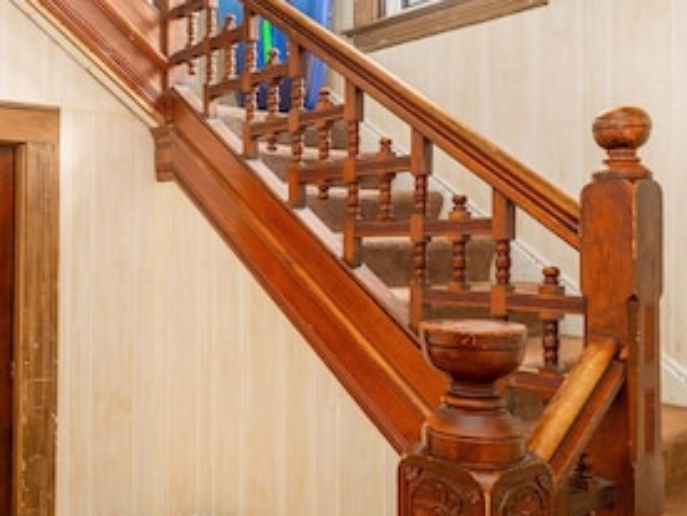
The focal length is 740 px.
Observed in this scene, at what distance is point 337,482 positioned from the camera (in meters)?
2.48

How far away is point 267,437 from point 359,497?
0.44m

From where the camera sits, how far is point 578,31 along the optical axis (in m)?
2.90

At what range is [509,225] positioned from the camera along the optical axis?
1860mm

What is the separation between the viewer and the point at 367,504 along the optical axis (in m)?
2.40

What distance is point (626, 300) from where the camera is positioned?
170 cm

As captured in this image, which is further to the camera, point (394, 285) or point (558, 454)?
point (394, 285)

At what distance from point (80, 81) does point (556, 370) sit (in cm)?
212

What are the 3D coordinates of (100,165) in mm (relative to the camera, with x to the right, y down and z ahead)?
(-1034, -386, 3017)

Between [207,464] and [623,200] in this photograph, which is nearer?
[623,200]

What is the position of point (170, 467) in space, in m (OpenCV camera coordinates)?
(-0.75, 0.88, 3.20)

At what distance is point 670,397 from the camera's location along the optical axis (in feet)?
9.14

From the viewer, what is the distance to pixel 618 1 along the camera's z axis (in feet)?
9.11

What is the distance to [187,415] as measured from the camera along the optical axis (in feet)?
10.2

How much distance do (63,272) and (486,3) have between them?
2074mm

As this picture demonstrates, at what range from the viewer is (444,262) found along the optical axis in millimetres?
2901

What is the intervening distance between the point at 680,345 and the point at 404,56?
163 centimetres

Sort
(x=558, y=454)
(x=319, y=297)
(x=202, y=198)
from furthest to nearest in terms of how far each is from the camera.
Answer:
(x=202, y=198) → (x=319, y=297) → (x=558, y=454)

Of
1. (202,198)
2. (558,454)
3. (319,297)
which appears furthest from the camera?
(202,198)

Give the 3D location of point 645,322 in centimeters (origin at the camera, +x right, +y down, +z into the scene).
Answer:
(59, 12, 174)

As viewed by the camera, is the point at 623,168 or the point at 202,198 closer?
the point at 623,168

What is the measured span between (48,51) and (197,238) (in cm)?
99

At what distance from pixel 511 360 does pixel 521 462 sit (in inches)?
6.3
